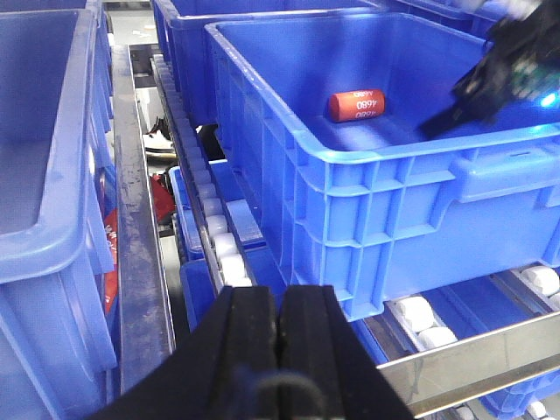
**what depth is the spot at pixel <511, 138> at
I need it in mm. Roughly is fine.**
301 mm

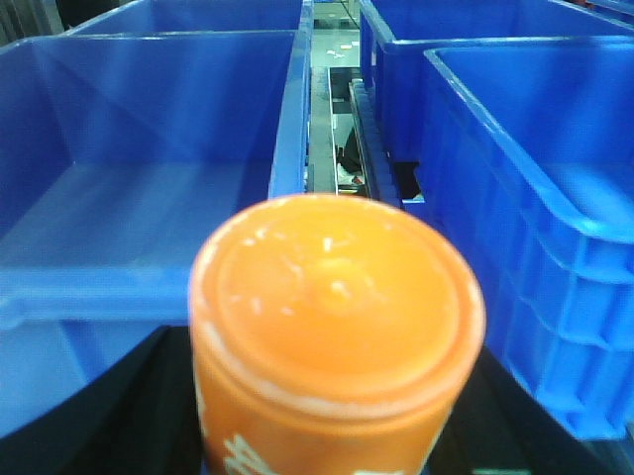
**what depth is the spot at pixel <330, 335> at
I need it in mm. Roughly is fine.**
75 mm

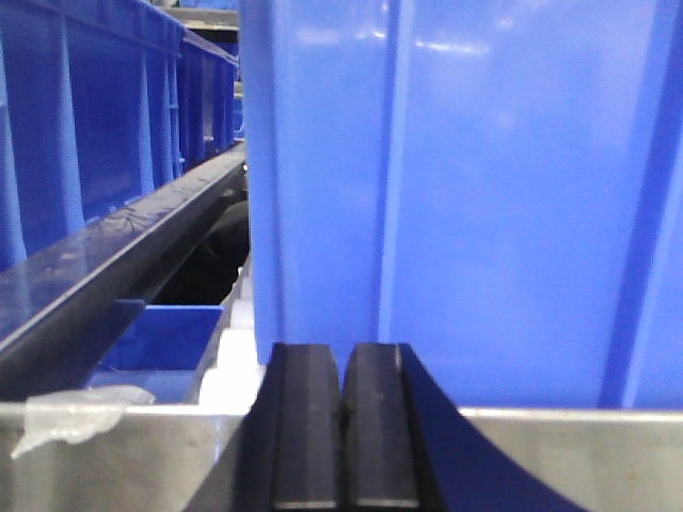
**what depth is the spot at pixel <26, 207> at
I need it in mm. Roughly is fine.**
282 mm

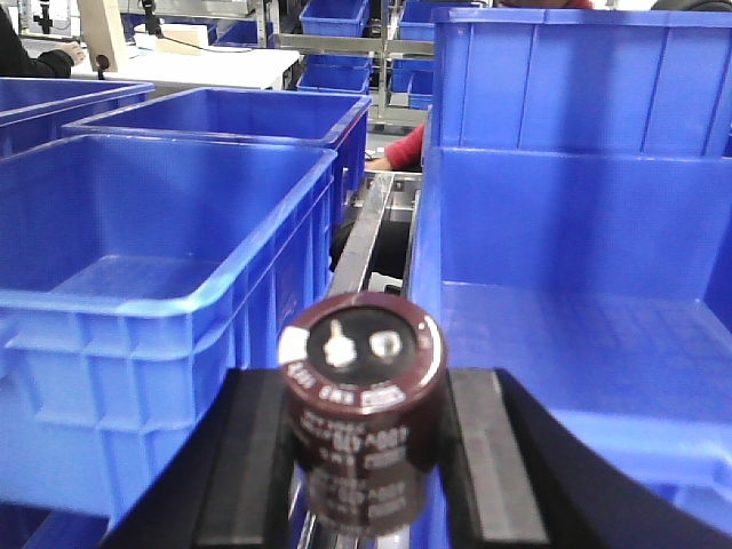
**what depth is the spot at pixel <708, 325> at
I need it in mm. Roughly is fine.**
586 mm

